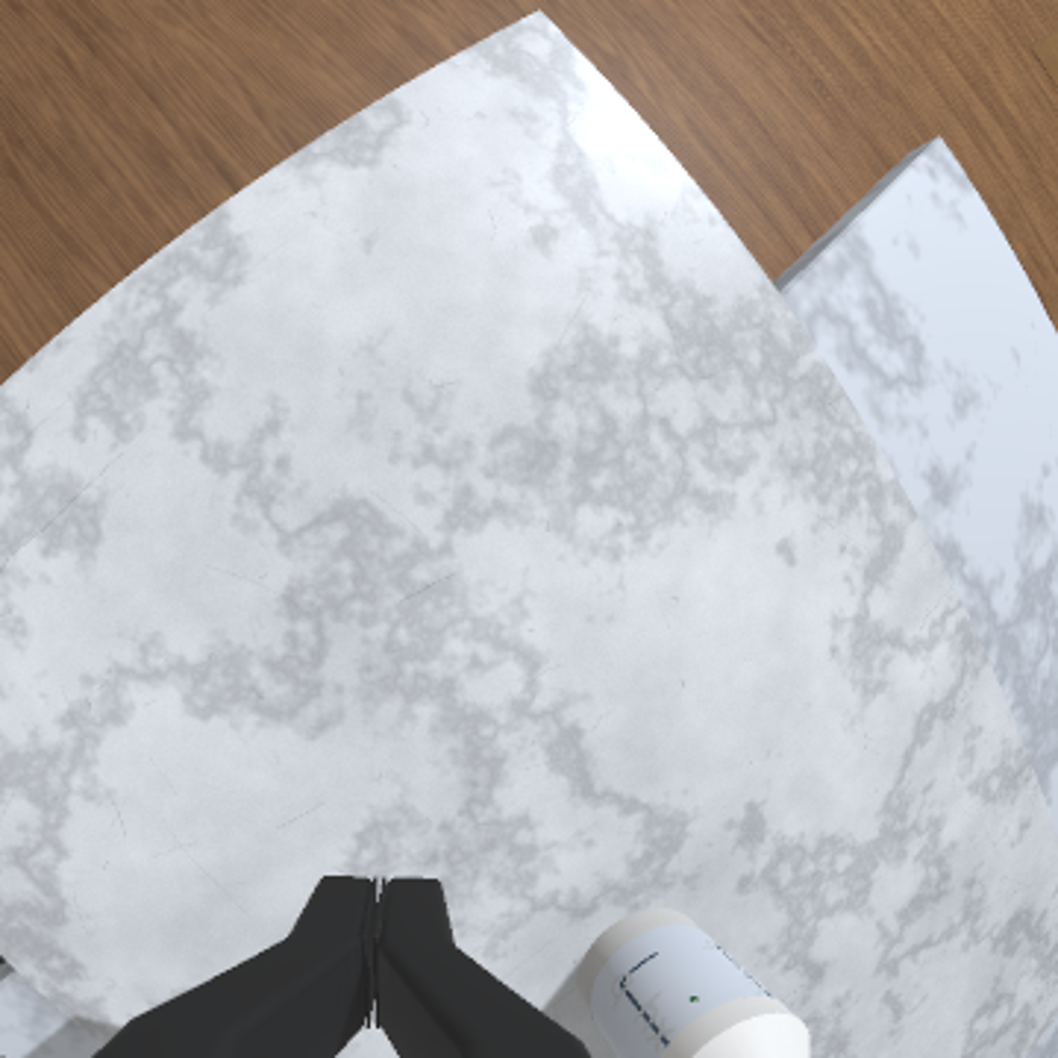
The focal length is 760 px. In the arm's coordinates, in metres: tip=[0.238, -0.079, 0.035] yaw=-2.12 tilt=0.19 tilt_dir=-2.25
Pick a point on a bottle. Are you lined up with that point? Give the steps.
Bottle: at (680, 994)
Spot straight below the gripper: (338, 738)
Offset right in the picture ≈ 0.106 m
Offset up in the picture ≈ -0.084 m
Picture right, in the arm's axes = (cos(yaw), sin(yaw)) = (cos(-2.12), sin(-2.12)) = (-0.522, -0.853)
Picture up, in the arm's axes = (-sin(yaw), cos(yaw)) = (0.853, -0.522)
Move = offset right × picture right + offset up × picture up = 0.106 × (-0.522, -0.853) + (-0.084) × (0.853, -0.522) = (-0.127, -0.047) m
Goal = tip + move = (0.238, -0.079) + (-0.127, -0.047) = (0.111, -0.126) m
Length of the move = √((-0.127)² + (-0.047)²) = 0.135 m
Lined up (within 0.02 m)? 0.135 ≥ 0.02, so no
